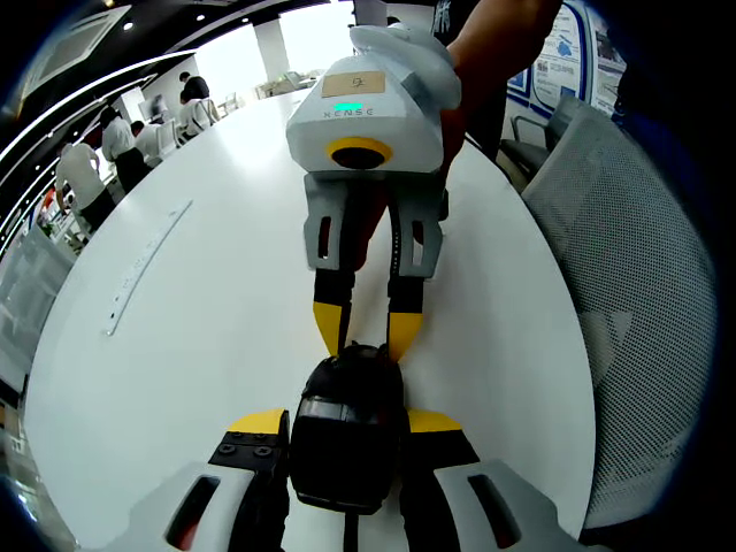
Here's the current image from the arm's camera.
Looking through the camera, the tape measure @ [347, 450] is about 7.4 centimeters away.
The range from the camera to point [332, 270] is 16.3 centimeters.
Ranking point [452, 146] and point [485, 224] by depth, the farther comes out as point [485, 224].
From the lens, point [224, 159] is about 49.0 centimeters away.
